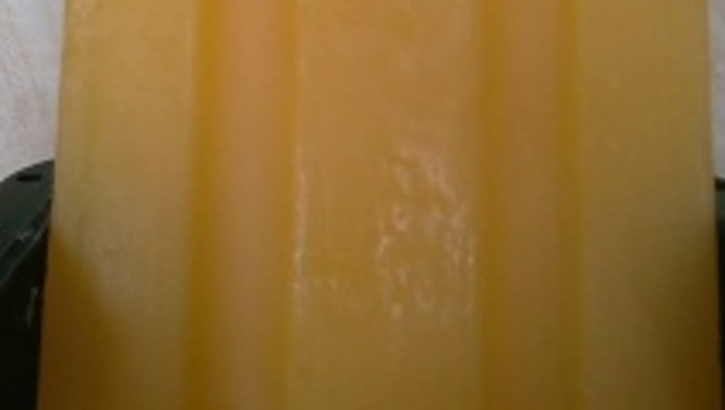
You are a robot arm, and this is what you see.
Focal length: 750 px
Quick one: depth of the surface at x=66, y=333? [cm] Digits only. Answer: 7.2
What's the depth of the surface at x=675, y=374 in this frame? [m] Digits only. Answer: 0.079
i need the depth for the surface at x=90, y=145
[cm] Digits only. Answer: 7.3
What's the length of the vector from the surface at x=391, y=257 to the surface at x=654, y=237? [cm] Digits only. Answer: 2.7
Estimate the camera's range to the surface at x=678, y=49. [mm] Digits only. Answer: 81
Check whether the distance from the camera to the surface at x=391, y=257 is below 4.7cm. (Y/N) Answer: N.
